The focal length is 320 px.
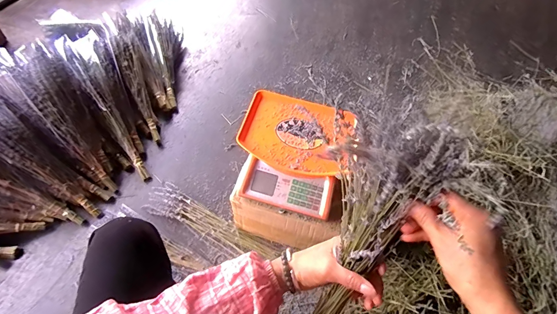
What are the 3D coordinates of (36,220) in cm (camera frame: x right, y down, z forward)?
(-68.4, 18.0, 92.2)

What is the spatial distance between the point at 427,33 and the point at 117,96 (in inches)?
55.20

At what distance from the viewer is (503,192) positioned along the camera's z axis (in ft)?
3.229

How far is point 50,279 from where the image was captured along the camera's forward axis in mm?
871

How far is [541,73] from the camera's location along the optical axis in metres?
1.387

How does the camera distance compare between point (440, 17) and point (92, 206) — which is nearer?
point (92, 206)

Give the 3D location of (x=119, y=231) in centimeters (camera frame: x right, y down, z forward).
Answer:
(-25.4, 11.9, 51.7)

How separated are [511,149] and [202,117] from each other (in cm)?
108.3

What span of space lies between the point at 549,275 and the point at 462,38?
1.131m

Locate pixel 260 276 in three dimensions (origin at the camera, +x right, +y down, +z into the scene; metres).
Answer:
(-0.022, 0.154, 0.408)

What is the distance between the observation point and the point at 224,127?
114.8 centimetres

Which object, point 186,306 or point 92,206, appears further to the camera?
point 92,206

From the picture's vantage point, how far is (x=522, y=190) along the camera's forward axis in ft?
3.414

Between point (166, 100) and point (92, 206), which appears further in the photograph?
point (166, 100)

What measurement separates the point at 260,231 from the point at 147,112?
0.565m

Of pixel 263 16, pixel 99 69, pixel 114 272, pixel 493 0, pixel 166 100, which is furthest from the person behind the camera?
pixel 493 0

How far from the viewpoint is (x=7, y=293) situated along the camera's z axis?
2.781ft

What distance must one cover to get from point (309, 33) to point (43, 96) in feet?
3.466

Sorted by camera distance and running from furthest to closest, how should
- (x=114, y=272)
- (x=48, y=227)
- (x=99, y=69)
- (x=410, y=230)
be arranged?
(x=99, y=69)
(x=48, y=227)
(x=114, y=272)
(x=410, y=230)

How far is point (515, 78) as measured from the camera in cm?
136.2

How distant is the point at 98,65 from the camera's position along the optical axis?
105.0 cm

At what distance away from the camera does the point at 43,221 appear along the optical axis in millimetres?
928

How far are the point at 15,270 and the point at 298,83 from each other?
42.17 inches
